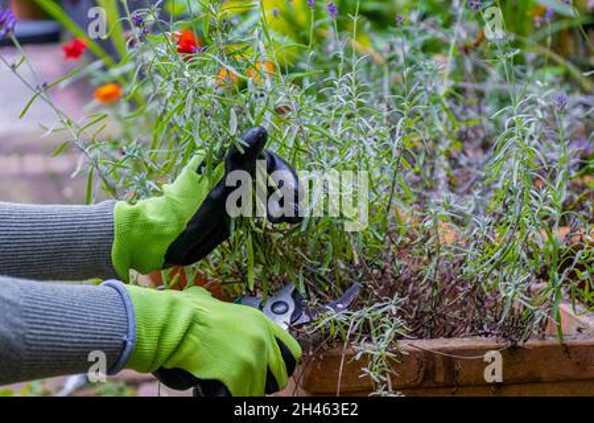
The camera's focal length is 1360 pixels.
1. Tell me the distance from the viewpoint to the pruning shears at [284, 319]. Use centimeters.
The camera is 123.6 centimeters from the pruning shears at [284, 319].
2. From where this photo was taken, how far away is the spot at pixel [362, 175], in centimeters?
It's about 127.3 centimeters away.
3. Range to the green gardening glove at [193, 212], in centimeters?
It's about 125.5 centimeters away.
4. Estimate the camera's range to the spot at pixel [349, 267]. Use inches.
51.5 inches or so.
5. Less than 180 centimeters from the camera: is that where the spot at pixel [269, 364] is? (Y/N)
Y
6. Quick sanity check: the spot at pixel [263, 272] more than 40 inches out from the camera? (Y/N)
Y
